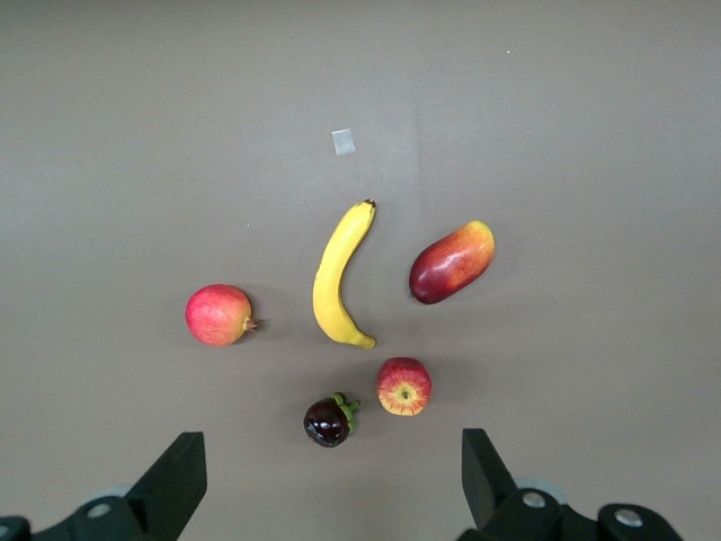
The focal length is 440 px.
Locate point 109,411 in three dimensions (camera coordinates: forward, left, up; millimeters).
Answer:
(613, 360, -193)

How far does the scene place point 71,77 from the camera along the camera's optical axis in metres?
0.552

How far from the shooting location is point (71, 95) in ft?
1.822

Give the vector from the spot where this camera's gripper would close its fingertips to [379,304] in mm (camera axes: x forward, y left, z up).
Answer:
(412, -30, 23)

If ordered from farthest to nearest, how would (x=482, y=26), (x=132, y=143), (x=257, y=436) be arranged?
1. (x=257, y=436)
2. (x=132, y=143)
3. (x=482, y=26)

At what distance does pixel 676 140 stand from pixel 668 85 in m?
0.067

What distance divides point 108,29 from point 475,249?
53.0 centimetres

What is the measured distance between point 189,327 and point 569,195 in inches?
19.54

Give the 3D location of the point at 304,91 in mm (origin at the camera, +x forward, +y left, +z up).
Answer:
(543, 74, 229)

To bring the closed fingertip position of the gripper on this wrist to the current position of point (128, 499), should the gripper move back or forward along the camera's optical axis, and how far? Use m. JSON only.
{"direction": "back", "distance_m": 0.052}

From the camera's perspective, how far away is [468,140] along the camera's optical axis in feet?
1.782

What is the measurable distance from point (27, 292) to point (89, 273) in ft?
0.309

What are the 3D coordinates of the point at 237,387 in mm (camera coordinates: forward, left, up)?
(600, 175, -154)

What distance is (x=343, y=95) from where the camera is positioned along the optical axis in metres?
0.542

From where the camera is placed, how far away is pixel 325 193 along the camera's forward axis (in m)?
0.560

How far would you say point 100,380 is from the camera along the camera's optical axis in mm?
607

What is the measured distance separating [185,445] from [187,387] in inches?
20.22

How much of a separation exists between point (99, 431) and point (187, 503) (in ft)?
1.974

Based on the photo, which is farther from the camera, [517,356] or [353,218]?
[517,356]

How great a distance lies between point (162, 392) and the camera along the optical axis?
606 mm

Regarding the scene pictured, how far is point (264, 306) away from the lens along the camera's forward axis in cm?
58.3

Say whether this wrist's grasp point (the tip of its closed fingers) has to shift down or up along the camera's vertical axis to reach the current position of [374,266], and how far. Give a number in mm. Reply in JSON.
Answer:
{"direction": "up", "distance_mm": 74}

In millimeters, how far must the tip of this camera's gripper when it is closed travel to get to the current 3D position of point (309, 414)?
413

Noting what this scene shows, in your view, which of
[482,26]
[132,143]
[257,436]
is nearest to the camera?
[482,26]

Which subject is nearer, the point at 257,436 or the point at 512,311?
the point at 512,311

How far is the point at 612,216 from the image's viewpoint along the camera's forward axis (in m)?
0.548

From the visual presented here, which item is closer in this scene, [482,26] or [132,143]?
[482,26]
